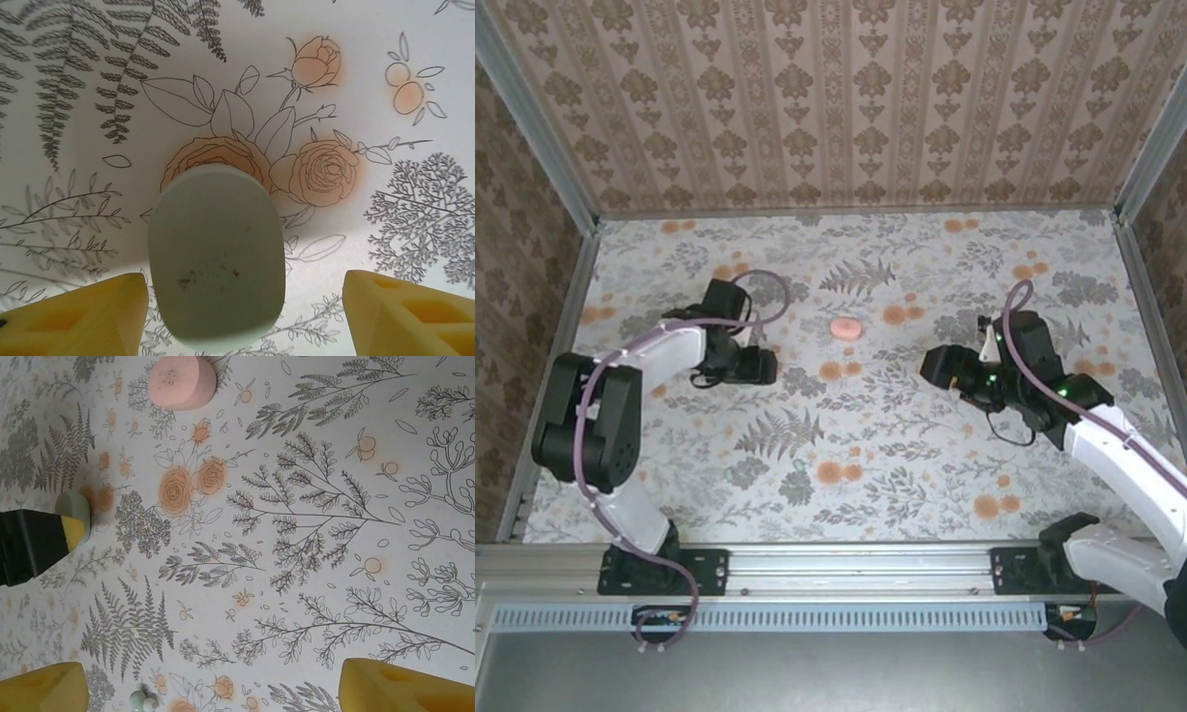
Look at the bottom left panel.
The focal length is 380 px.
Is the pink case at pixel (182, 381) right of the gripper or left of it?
Left, judging by the image.
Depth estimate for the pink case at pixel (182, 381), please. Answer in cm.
Its depth is about 28.2 cm.
